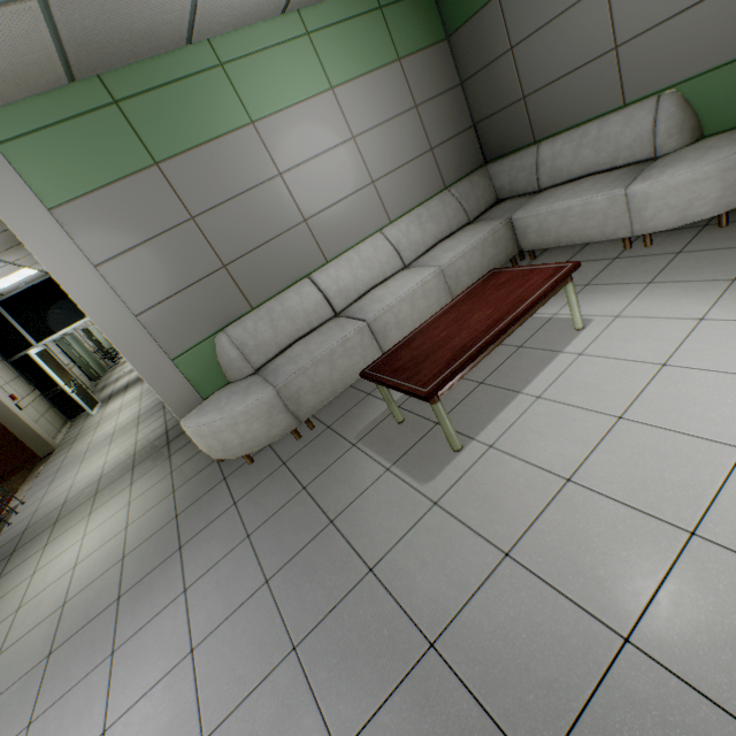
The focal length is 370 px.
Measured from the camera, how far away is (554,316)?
3.17 meters

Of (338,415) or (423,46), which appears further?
(423,46)

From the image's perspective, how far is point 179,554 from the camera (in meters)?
2.83

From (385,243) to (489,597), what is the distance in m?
3.68

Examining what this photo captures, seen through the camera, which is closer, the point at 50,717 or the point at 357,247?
the point at 50,717

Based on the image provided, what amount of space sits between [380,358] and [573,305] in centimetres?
150

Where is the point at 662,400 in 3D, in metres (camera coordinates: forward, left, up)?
(1.98, -1.59, -0.18)

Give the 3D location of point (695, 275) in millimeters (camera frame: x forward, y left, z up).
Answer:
(2748, -2443, 691)

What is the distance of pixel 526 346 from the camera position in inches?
118

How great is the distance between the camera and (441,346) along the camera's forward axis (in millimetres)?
2504

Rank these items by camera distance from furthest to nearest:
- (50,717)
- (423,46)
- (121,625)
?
(423,46) > (121,625) > (50,717)

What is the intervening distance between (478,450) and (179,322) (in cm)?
295

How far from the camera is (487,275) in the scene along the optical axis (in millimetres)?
3211

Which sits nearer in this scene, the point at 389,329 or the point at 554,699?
the point at 554,699

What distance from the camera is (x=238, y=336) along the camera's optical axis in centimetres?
365

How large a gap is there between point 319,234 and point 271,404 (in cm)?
203

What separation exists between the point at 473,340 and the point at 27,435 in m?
9.65

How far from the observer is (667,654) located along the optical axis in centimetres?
119

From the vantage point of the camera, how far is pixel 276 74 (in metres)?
3.62

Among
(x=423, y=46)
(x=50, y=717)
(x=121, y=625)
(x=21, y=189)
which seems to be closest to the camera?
(x=50, y=717)

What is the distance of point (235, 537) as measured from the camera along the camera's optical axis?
106 inches

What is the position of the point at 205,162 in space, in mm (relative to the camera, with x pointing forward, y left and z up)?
(3441, 1522, 1920)

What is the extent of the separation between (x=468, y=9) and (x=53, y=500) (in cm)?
826
